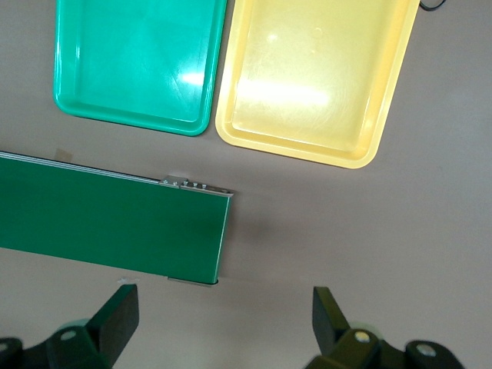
What's the left/right, up/down, in/out move that gets the jaws onto the yellow tray at pixel <313, 65>? (in metres) A rough figure will do.
0.12 m right, then 0.21 m up, then 0.34 m forward
gripper has to go right for the green tray at pixel <135, 61>?
No
My camera shows the green tray at pixel <135, 61>; should I move up or down in this frame to point straight at it?
Up
